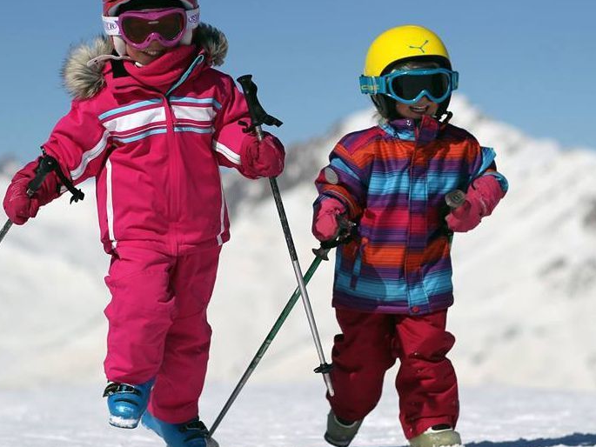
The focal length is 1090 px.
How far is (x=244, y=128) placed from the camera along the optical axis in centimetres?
548

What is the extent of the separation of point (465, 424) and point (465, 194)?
137 inches

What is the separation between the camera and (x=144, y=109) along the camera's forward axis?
5.35 metres

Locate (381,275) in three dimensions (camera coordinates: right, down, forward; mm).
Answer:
(439, 272, 5760)

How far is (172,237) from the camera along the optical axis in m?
5.34

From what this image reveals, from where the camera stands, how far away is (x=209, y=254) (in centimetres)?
552

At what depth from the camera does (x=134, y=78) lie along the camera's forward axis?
5.39 metres

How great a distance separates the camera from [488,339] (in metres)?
34.1

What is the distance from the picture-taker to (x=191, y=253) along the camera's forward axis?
5403 millimetres

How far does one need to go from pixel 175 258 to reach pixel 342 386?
1306 mm

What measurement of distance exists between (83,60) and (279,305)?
41.8 metres

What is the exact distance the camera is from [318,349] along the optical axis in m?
5.51

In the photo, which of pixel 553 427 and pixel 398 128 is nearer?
pixel 398 128

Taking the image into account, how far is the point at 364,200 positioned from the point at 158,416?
5.24ft

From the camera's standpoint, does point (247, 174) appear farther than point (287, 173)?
No

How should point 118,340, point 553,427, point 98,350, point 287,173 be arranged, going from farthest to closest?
point 287,173 > point 98,350 > point 553,427 > point 118,340

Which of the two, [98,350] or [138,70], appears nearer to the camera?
[138,70]

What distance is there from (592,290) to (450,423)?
33746 mm

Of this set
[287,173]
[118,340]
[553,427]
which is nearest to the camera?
[118,340]

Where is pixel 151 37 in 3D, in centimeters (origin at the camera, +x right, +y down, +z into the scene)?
(-72, -92, 537)

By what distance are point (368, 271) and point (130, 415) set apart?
1.47 metres

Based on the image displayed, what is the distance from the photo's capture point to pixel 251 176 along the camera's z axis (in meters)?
5.56

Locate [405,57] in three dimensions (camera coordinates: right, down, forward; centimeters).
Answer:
(56, -87, 575)
